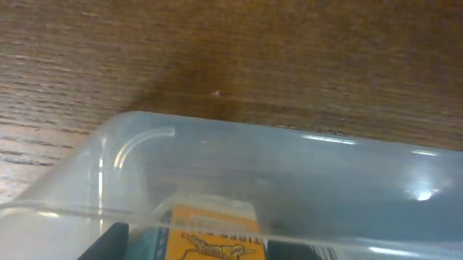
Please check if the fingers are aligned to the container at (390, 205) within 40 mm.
No.

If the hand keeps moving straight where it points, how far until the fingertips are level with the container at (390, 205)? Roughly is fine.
31 mm.

